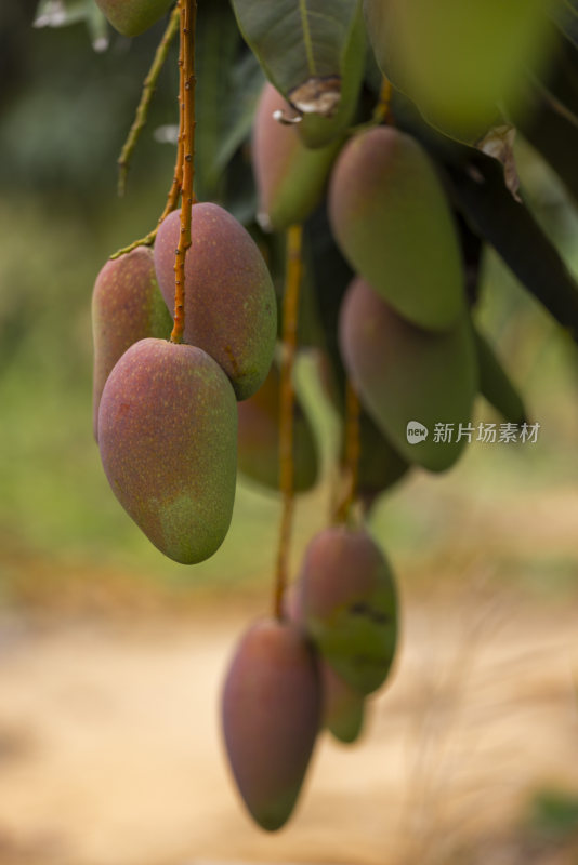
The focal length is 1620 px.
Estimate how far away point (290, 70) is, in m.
0.798
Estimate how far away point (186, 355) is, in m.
0.764
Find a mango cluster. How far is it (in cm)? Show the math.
Pixel: (181, 381)
Edge pixels: (165, 553), (197, 205)
Span in pixels = sqrt((197 - 165)^2 + (553 - 205)^2) = 349 px
Actual span ≈ 16.6 cm
Depth = focal length * actual span / span in pixels = 1620 * 16.6 / 349 = 77.1 cm
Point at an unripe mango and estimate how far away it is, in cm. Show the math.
Pixel: (170, 447)
Edge pixels: (150, 338), (189, 563)
Span in pixels = sqrt((189 - 150)^2 + (563 - 338)^2) = 228 px
Actual span ≈ 10.7 cm
Depth = focal length * actual span / span in pixels = 1620 * 10.7 / 228 = 76.0 cm
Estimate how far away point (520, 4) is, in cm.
62.3
